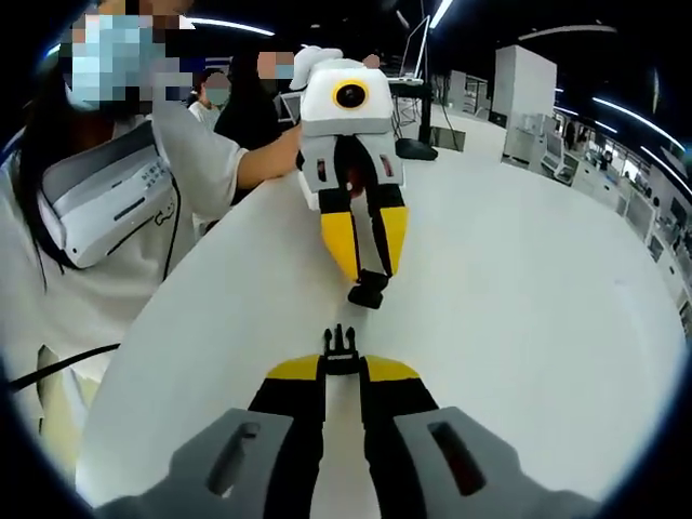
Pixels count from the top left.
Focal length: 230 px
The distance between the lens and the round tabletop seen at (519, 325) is 142 millimeters.
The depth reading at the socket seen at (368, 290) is 149 millimeters.
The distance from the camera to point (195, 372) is 117 millimeters.
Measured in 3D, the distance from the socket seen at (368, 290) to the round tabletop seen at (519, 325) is 133 millimeters.
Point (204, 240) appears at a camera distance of 227 millimeters.
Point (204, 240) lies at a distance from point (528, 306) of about 341 millimeters.
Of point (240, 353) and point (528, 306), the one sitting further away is point (528, 306).
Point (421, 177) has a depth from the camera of 352 millimeters.
